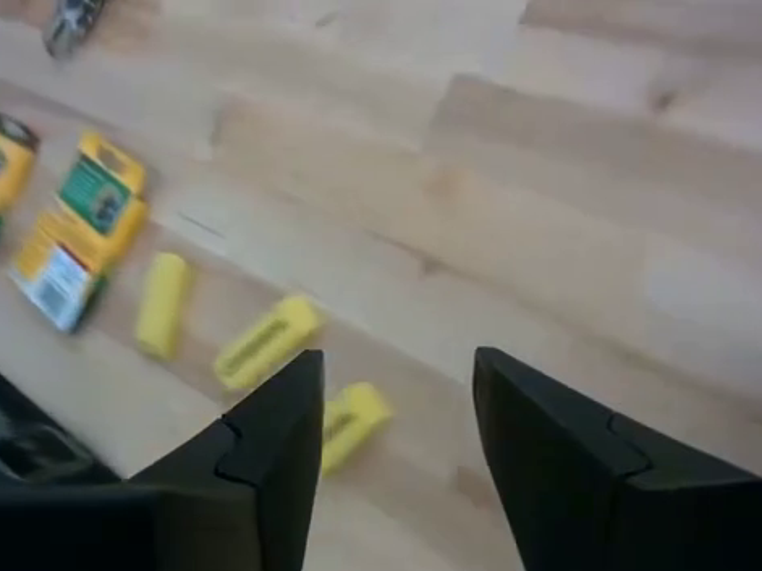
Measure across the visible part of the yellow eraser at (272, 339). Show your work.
Physical size ≈ 6.2 cm
Edges: (221, 382), (313, 305)
Size in the image = √((313 - 221)² + (382 - 305)²) = 120 px
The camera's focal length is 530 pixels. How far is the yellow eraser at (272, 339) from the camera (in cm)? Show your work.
Distance = focal length · physical size / size in the image = 530 · 6.2 / 120 = 27.4 cm
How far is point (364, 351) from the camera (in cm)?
25.8
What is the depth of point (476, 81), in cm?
25.6
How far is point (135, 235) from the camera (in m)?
0.33
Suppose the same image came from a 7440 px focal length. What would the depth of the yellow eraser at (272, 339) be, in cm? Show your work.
Distance = focal length · physical size / size in the image = 7440 · 6.2 / 120 = 384.4 cm
